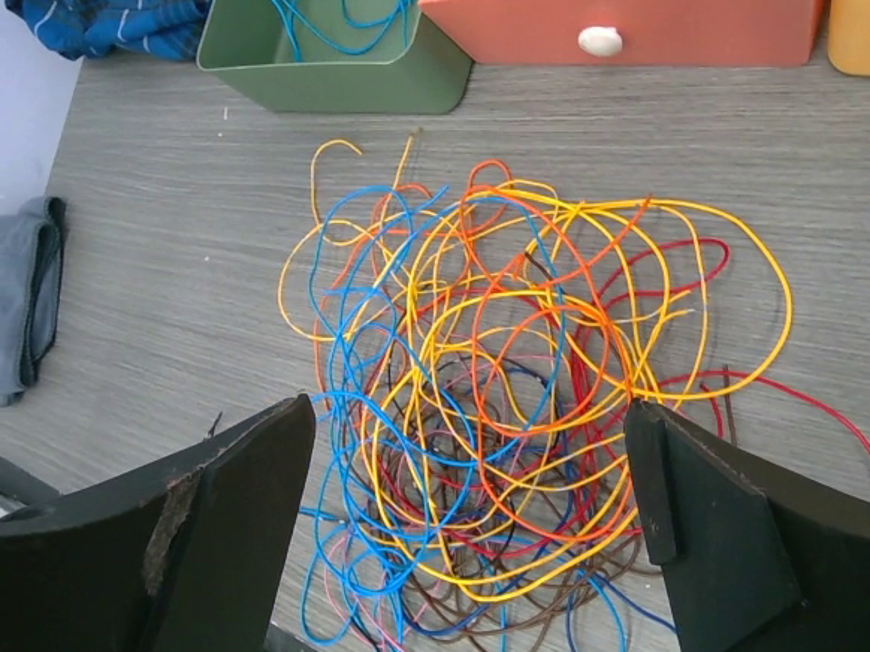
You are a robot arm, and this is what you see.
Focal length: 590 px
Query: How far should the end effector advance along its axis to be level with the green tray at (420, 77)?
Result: 23.9 cm.
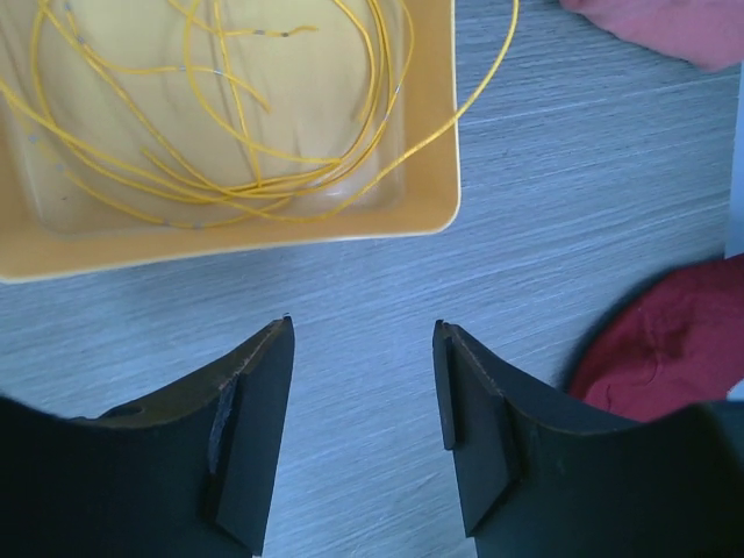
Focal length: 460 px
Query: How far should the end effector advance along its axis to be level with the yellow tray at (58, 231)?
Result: 6.1 cm.
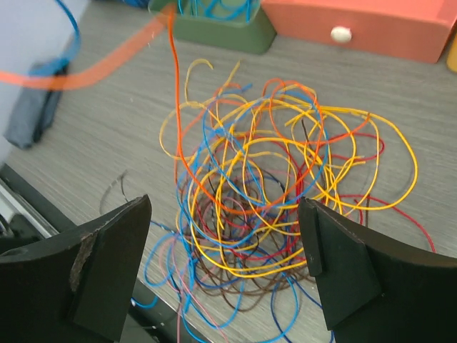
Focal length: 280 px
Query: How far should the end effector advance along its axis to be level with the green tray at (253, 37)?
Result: 25.6 cm.
